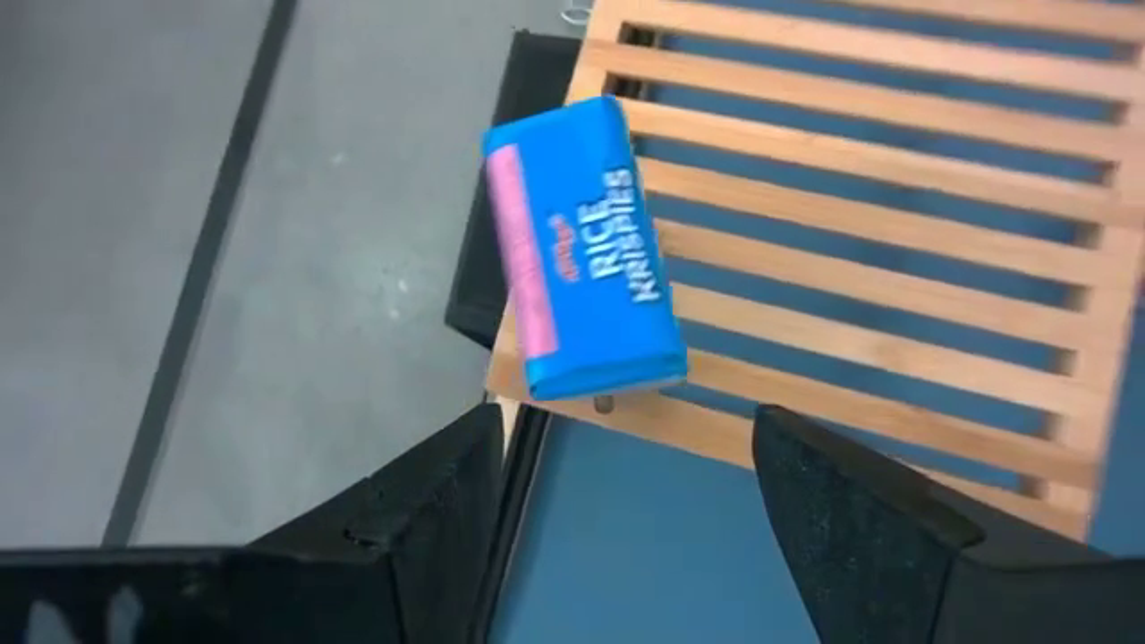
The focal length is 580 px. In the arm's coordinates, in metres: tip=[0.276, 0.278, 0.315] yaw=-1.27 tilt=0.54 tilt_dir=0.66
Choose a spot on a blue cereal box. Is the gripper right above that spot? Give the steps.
Blue cereal box: at (598, 330)
Going straight down, the gripper lands at: (672, 423)
Error right in the picture ≈ -0.014 m
Error up in the picture ≈ 0.026 m
Picture right, in the arm's axes = (cos(yaw), sin(yaw)) = (cos(-1.27), sin(-1.27)) = (0.296, -0.955)
Picture up, in the arm's axes = (-sin(yaw), cos(yaw)) = (0.955, 0.296)
Move = error right · picture right + error up · picture up = -0.014 · (0.296, -0.955) + 0.026 · (0.955, 0.296) = (0.021, 0.021) m
Target = tip + move = (0.276, 0.278) + (0.021, 0.021) = (0.297, 0.299) m
Length of the move = √(0.021² + 0.021²) = 0.030 m
Lined up (within 0.02 m)? 0.030 ≥ 0.02, so no
